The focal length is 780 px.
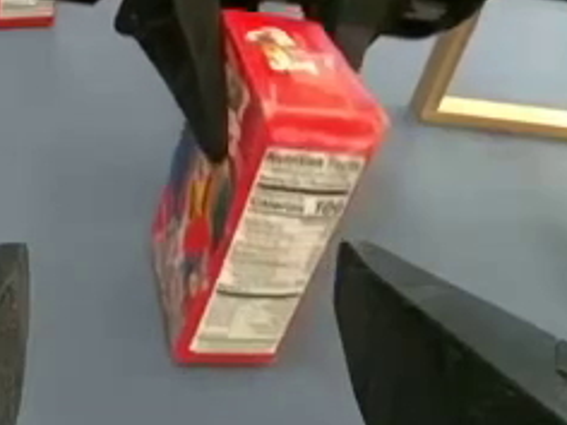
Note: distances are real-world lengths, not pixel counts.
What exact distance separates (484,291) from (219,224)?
17.5cm

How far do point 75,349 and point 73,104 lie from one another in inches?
6.75

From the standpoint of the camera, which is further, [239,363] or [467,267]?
[467,267]

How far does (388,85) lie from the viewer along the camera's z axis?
21.30 inches

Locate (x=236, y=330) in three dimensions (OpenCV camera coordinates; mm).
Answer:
(-19, 45, 308)

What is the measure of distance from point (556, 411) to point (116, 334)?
0.872 feet

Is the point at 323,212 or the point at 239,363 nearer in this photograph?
the point at 323,212

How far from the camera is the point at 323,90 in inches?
10.37

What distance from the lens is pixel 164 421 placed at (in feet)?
0.975

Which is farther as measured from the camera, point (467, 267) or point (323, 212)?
point (467, 267)

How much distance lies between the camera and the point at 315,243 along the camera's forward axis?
283 millimetres

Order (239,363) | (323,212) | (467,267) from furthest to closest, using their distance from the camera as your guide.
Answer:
(467,267) > (239,363) > (323,212)

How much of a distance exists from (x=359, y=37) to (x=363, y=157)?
79 millimetres

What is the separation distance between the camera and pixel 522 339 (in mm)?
84

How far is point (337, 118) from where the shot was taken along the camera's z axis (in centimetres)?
25.5

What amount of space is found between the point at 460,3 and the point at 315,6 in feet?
0.192

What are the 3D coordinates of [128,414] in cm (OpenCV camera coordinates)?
(-5.9, 7.6, 29.4)

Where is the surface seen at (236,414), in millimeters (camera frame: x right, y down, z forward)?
(-19, 77, 309)

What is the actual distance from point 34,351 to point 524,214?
0.949ft

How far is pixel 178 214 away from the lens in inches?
12.77

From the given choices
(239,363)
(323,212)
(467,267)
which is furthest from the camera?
(467,267)

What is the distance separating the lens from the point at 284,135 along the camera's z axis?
0.250 metres

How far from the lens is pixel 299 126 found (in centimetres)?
25.1
